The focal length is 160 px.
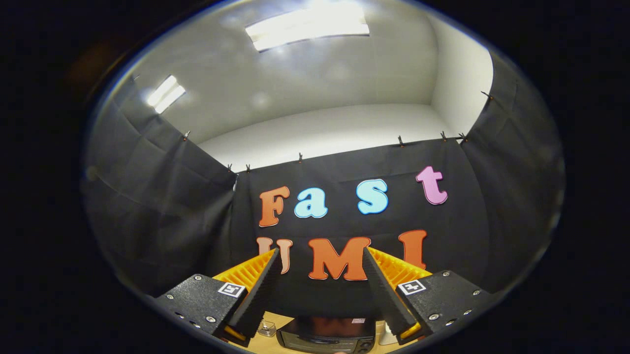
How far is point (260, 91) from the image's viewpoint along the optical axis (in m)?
1.842

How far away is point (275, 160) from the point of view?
6.775 ft

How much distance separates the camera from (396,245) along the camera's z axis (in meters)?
0.695

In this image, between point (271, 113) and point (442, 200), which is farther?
point (271, 113)

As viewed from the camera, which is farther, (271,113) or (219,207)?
(271,113)

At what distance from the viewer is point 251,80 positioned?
1622 millimetres

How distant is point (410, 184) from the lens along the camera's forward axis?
0.831m

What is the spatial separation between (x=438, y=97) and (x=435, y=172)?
7.032 ft

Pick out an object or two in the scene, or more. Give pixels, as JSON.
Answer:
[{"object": "toaster oven", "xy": [325, 334]}, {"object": "wooden table", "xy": [282, 322]}]

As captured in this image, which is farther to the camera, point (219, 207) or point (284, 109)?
point (284, 109)

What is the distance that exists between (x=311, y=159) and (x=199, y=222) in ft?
3.076

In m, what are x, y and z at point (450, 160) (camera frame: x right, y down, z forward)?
(0.874, -0.182, 0.810)

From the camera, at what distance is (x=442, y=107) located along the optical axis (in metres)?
1.713

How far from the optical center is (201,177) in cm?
91.9

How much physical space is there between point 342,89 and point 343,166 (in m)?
1.738

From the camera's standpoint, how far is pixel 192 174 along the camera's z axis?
83.2 centimetres

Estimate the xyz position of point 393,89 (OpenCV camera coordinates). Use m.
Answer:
(1.128, -1.682, 1.901)

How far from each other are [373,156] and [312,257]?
2.617 feet
